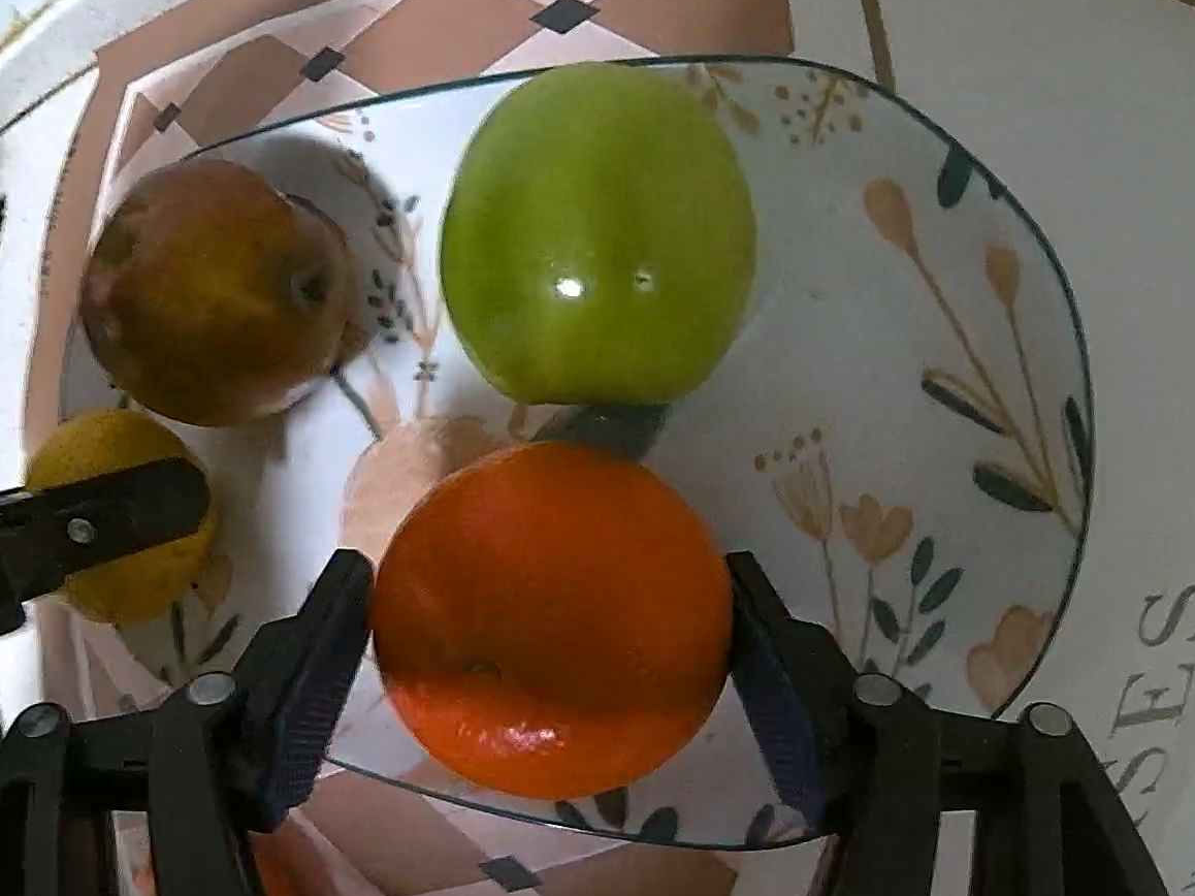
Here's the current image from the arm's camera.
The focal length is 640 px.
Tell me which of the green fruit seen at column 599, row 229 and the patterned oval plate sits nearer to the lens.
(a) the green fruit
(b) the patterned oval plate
a
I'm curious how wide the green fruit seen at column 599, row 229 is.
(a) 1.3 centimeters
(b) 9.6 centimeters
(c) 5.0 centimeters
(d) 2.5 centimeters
c
